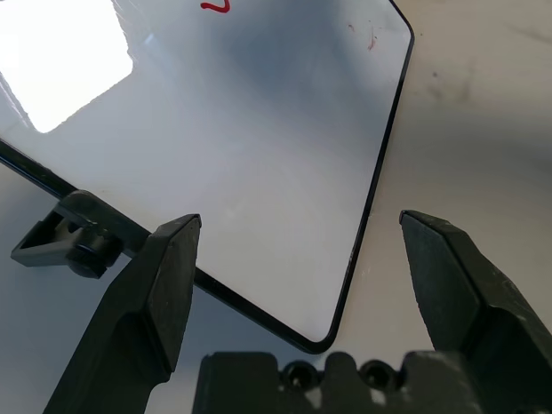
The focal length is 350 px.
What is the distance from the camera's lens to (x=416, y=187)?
4.55 inches

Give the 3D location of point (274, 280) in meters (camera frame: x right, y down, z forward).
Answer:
(0.000, 0.017, 0.080)

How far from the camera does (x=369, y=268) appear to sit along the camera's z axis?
10.0 cm

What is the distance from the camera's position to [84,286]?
0.103 m

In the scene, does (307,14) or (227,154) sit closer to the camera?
(227,154)

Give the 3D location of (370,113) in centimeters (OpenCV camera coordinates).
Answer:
(3.3, -3.3, 12.2)

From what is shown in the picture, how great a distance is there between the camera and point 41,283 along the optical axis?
4.08 inches

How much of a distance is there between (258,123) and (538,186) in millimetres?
95

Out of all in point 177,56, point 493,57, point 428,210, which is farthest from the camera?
point 493,57

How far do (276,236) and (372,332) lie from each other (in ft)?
0.117

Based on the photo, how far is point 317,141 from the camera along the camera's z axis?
102mm

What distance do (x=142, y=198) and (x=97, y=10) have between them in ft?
0.130

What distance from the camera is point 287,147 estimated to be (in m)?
0.094

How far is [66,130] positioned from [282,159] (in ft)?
0.160

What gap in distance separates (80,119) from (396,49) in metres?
0.128

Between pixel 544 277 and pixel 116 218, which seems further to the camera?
pixel 544 277

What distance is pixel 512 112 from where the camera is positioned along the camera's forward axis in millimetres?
134

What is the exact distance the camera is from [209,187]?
0.249ft

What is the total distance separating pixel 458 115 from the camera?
13.4cm

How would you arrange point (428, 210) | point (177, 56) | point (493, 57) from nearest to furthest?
point (177, 56) < point (428, 210) < point (493, 57)

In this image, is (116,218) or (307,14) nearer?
(116,218)

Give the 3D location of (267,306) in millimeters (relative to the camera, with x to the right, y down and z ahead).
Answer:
(-2, 22, 76)

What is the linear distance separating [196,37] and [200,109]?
1.9 cm
